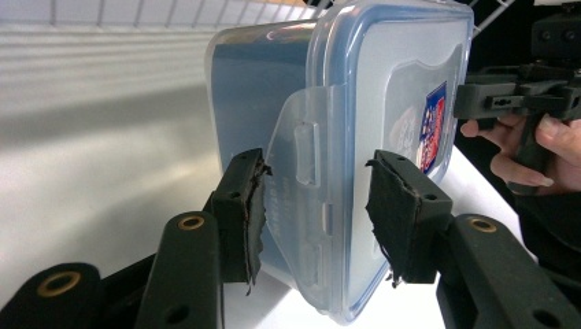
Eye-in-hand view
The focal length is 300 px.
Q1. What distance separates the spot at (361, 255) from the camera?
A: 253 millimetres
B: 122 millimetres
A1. B

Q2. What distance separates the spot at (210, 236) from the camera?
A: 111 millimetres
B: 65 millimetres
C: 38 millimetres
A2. B

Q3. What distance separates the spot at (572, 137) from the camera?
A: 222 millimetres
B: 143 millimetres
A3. A

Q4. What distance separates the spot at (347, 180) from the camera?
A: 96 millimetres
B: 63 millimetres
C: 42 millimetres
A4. A

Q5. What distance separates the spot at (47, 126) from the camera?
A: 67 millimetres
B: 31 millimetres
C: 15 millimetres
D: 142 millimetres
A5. D

